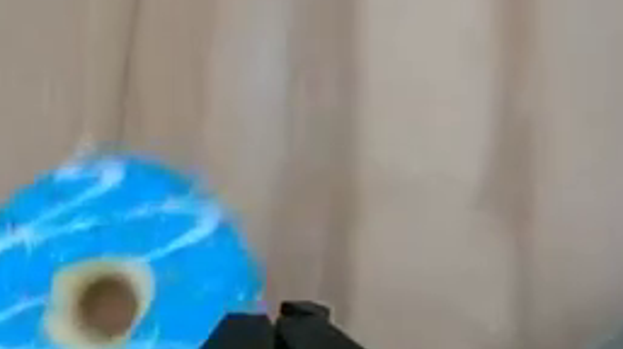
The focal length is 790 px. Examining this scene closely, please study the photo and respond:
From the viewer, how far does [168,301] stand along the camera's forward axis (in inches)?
7.84

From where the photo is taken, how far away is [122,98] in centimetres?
24.6

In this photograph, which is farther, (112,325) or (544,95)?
(544,95)

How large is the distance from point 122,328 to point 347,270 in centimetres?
6.7

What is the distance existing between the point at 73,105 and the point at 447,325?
0.437ft

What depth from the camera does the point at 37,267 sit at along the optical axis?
0.202 m

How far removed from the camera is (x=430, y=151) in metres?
0.236

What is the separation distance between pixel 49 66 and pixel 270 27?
0.074 m

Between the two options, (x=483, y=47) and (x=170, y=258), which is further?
(x=483, y=47)

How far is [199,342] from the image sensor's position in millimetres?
196

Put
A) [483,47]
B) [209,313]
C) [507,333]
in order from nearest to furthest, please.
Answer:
[209,313] < [507,333] < [483,47]

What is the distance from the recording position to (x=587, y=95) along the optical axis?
0.238 m

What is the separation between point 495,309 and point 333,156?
0.206 ft

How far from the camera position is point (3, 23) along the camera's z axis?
0.843ft

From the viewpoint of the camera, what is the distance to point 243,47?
0.816 feet

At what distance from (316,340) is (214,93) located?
0.532 feet

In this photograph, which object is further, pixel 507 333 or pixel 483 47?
pixel 483 47

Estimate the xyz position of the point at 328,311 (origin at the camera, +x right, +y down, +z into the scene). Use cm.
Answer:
(0.4, 3.9, 22.4)

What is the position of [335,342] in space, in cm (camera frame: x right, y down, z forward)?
(0.2, 2.0, 9.2)

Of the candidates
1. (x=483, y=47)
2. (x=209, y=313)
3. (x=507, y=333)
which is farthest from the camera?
(x=483, y=47)

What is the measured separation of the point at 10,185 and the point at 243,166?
76mm

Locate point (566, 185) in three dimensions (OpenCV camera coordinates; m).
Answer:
(0.070, 0.003, 0.231)

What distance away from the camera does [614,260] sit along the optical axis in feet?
0.738
